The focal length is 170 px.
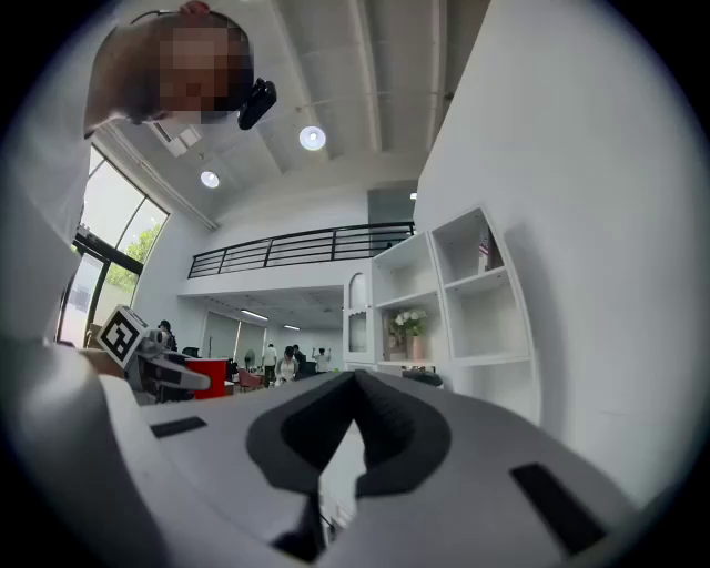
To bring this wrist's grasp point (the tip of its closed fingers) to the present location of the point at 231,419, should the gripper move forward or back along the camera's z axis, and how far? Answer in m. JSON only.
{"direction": "back", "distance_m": 0.064}

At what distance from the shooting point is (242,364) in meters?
5.30

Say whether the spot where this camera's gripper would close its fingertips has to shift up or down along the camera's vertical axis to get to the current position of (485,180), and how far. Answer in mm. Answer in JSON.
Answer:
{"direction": "up", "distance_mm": 648}

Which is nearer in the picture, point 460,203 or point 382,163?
point 460,203

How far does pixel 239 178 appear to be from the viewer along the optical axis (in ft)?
12.65

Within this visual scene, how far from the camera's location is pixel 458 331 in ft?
2.16

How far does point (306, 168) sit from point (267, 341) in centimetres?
642.6

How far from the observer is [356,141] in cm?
348.2

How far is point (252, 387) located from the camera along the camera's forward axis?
426.5 centimetres

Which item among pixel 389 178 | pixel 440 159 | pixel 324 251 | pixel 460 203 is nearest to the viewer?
pixel 460 203

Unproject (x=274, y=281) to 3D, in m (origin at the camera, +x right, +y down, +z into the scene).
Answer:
(-1.533, -0.059, 2.968)

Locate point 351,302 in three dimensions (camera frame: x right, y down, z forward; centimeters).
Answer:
(-3.3, 12.6, 116.4)

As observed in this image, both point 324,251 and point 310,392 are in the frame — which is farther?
point 324,251

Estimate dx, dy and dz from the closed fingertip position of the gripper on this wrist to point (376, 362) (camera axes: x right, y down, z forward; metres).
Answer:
(0.119, 0.369, 0.747)

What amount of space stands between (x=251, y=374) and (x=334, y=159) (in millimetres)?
7045

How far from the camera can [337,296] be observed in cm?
326.8

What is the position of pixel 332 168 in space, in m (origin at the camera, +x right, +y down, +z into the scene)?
(-0.649, -3.200, 4.032)

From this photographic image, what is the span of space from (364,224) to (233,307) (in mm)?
5002

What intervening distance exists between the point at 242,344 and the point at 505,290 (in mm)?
7455

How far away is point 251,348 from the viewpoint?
5.73 meters

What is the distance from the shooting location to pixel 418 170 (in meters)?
3.52

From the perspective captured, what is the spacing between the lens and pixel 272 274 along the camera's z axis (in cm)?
302.9

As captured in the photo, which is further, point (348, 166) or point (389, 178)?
point (348, 166)

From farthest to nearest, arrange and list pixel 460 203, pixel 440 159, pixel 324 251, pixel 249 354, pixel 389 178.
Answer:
pixel 249 354
pixel 389 178
pixel 324 251
pixel 440 159
pixel 460 203

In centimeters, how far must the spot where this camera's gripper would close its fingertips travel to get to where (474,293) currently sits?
86.2

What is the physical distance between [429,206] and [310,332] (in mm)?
5594

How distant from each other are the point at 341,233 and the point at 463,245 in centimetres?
274.7
